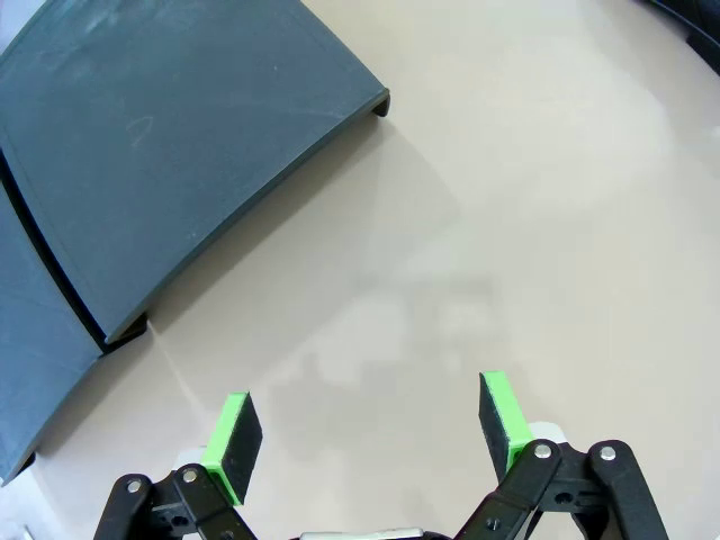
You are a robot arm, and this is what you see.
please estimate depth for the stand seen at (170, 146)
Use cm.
19.9 centimeters
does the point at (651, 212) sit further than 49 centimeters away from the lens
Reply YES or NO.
NO
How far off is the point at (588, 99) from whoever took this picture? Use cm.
23.6 centimeters
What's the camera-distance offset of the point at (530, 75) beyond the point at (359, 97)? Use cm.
5.1 centimeters
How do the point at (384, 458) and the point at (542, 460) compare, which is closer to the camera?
the point at (542, 460)
